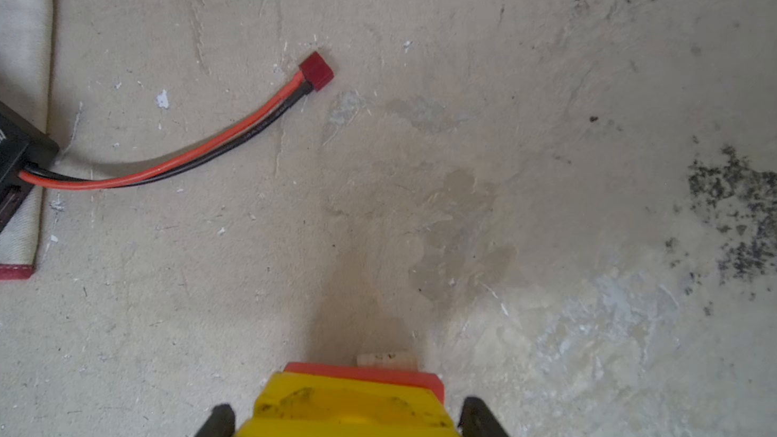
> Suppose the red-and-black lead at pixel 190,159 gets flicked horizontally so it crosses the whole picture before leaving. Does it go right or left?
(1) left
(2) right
2
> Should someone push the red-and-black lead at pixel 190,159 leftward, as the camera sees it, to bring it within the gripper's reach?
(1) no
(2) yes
1
